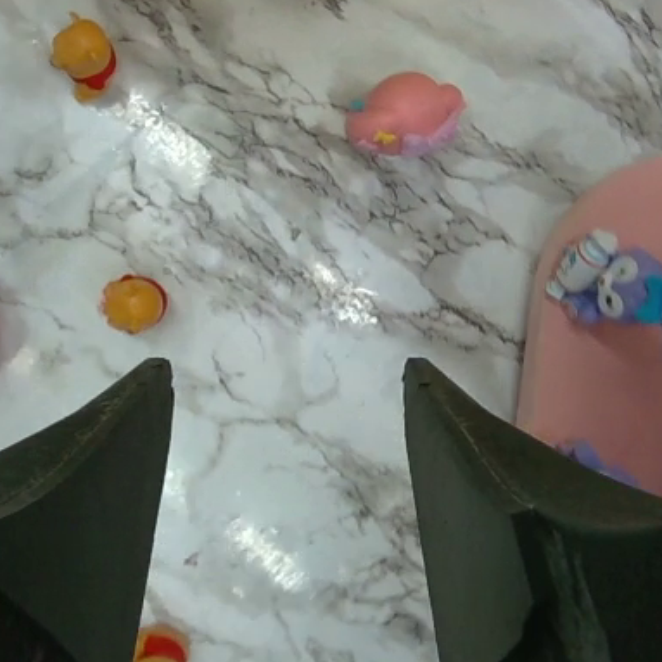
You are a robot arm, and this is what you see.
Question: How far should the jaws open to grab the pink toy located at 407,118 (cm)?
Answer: 5.3cm

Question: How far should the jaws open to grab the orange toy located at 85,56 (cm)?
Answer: 2.5cm

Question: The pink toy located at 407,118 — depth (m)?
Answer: 0.313m

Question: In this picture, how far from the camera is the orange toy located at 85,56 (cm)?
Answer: 30.3cm

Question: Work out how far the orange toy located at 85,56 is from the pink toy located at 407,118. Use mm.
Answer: 148mm

